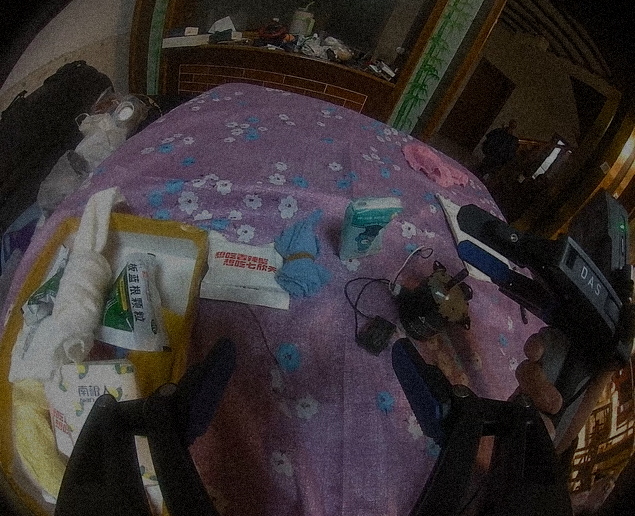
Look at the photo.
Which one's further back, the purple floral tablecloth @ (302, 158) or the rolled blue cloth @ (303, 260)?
purple floral tablecloth
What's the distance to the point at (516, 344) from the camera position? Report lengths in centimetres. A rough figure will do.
28
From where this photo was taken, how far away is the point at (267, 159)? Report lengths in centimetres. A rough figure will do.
33
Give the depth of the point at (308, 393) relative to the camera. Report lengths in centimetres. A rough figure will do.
18
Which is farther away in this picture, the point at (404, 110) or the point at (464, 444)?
point at (404, 110)
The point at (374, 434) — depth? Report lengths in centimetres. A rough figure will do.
17
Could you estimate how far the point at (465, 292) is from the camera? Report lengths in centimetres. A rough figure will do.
22
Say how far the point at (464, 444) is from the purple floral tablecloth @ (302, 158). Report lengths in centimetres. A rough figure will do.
39
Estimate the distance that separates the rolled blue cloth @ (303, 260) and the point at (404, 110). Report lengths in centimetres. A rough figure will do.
134
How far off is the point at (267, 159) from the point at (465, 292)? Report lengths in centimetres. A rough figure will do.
32
